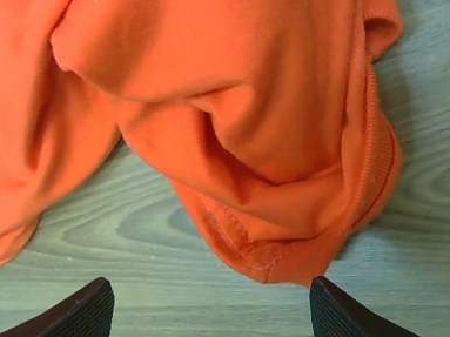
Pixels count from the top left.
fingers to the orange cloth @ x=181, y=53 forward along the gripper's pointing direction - 1.5 in
